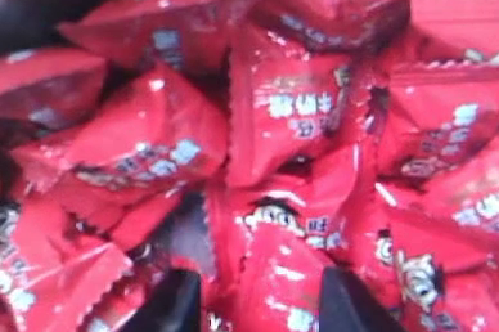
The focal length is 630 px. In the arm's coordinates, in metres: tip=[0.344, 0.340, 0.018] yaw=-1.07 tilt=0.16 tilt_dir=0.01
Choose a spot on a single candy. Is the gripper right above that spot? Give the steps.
Single candy: pixel (272, 314)
Going straight down, the gripper lands at: (261, 300)
Offset right in the picture ≈ 0.002 m
Offset up in the picture ≈ -0.002 m
Picture right, in the arm's axes = (cos(yaw), sin(yaw)) = (cos(-1.07), sin(-1.07)) = (0.480, -0.877)
Picture up, in the arm's axes = (-sin(yaw), cos(yaw)) = (0.877, 0.480)
Move = offset right · picture right + offset up · picture up = 0.002 · (0.480, -0.877) + (-0.002) · (0.877, 0.480) = (-0.001, -0.003) m
Target = tip + move = (0.344, 0.340) + (-0.001, -0.003) = (0.343, 0.337) m
Length of the move = √((-0.001)² + (-0.003)²) = 0.003 m
Lined up (within 0.02 m)? 0.003 < 0.02, so yes
